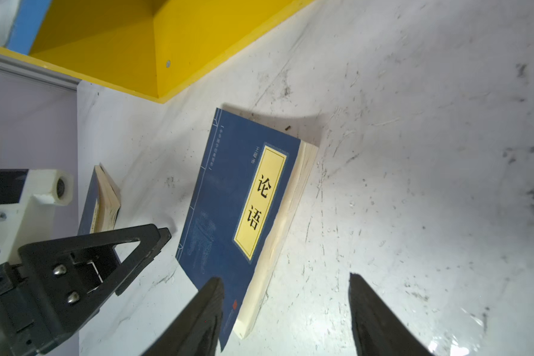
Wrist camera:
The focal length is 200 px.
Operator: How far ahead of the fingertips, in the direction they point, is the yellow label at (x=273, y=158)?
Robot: approximately 0.099 m
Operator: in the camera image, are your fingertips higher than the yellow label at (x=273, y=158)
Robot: no
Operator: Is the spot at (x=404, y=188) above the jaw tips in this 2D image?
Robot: yes
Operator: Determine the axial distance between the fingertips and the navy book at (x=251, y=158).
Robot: approximately 0.116 m
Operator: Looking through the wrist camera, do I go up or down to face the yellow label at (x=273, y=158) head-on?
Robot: up
